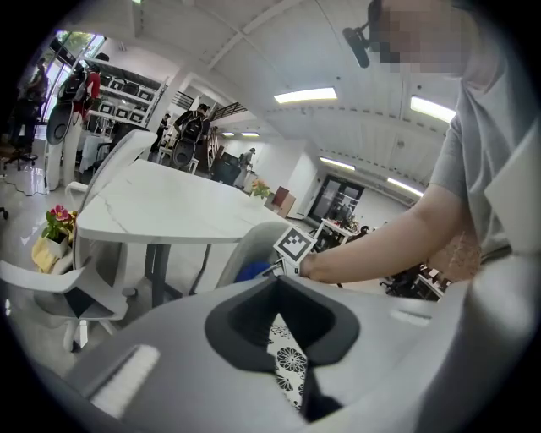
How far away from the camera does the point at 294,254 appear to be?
0.26 metres

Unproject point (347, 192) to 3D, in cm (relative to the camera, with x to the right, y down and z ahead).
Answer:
(286.1, -84.5, 457.7)

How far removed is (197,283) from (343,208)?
3089 mm

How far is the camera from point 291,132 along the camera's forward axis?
3.86 meters

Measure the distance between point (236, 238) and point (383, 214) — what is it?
548.5 centimetres

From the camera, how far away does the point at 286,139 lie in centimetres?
414.4

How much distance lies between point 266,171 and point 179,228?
4.56 meters

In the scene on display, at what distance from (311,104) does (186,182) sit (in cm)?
298.5

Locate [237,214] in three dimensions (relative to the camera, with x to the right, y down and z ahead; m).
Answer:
(-0.123, 0.002, 0.426)

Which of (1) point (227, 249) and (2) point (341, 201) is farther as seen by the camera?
(2) point (341, 201)

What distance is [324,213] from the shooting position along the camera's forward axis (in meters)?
4.98

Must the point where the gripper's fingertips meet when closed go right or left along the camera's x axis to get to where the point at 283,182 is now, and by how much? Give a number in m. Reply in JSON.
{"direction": "right", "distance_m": 0.303}

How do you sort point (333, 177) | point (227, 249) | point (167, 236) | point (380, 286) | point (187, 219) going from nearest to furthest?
1. point (167, 236)
2. point (187, 219)
3. point (227, 249)
4. point (380, 286)
5. point (333, 177)

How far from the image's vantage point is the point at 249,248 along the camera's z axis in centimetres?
27.8

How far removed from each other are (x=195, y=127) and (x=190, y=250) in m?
1.86

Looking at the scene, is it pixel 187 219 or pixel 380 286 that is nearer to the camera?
pixel 187 219

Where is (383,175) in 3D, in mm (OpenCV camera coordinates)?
(3177, -1119, 2958)

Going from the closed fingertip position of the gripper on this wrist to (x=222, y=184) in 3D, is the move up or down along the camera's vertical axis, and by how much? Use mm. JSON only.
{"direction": "up", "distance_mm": 263}

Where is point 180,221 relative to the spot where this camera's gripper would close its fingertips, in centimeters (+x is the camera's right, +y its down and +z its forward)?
(-19.2, -3.9, 10.8)

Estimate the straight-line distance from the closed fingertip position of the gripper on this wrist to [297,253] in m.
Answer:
0.15

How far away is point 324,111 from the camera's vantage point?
2.12 metres

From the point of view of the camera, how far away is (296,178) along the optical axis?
412.5 centimetres

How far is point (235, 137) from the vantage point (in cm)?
578.7

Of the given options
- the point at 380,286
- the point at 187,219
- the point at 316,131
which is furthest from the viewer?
the point at 316,131

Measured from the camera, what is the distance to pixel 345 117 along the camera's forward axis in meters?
1.86

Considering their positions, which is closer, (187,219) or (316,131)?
(187,219)

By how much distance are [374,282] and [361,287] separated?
92.6 centimetres
